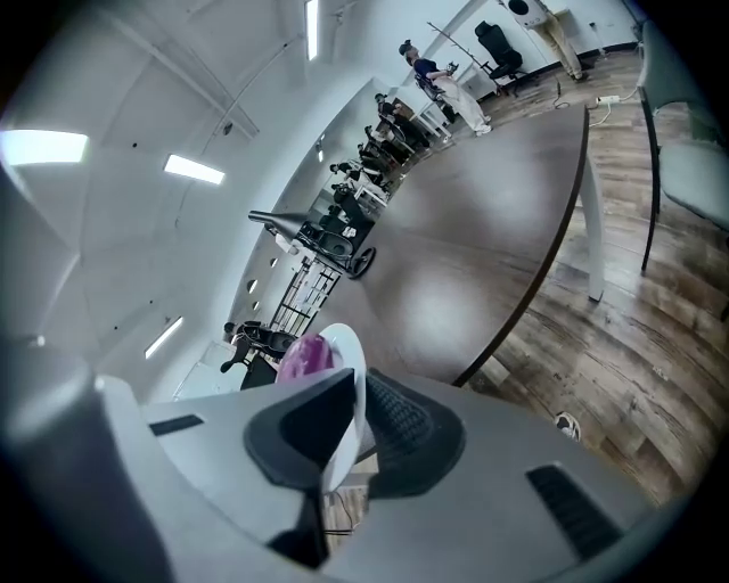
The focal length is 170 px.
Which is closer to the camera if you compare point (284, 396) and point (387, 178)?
From the camera's viewpoint, the closer of point (284, 396) and point (387, 178) is point (284, 396).
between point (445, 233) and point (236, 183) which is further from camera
Comparing point (236, 183) and point (445, 233), the more distant object is point (236, 183).
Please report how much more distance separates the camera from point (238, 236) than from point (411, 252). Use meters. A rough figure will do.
Subtracting the depth of point (411, 252) from that of point (238, 236) gives 2.9 m.
